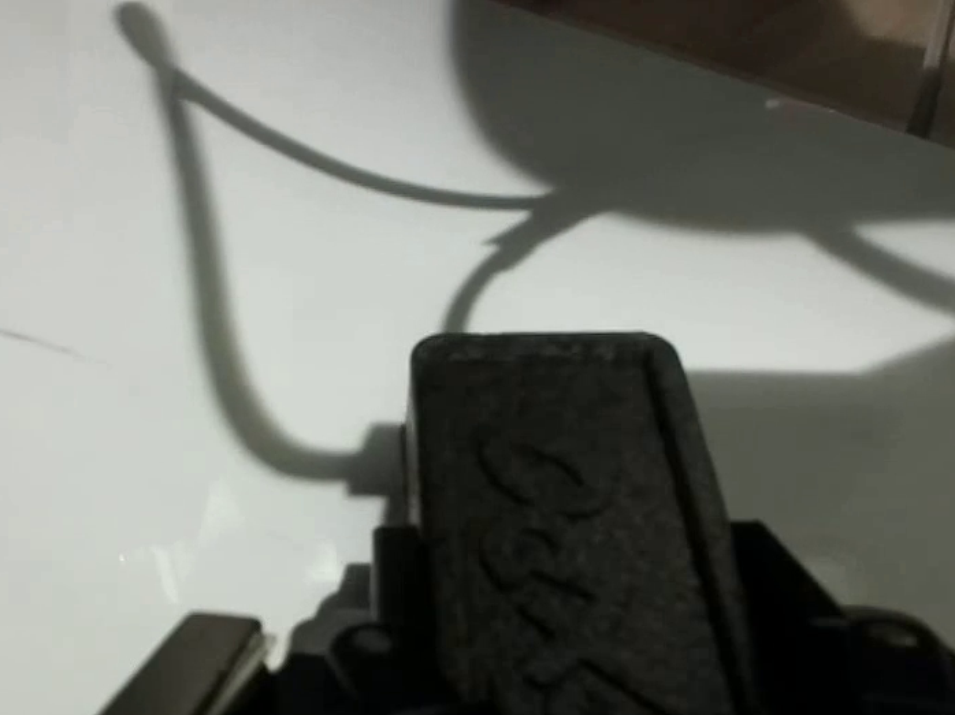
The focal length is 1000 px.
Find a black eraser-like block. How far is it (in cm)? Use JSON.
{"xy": [563, 488], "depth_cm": 15.3}
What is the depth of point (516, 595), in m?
0.14
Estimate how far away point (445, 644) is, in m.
0.14
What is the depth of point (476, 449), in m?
0.16
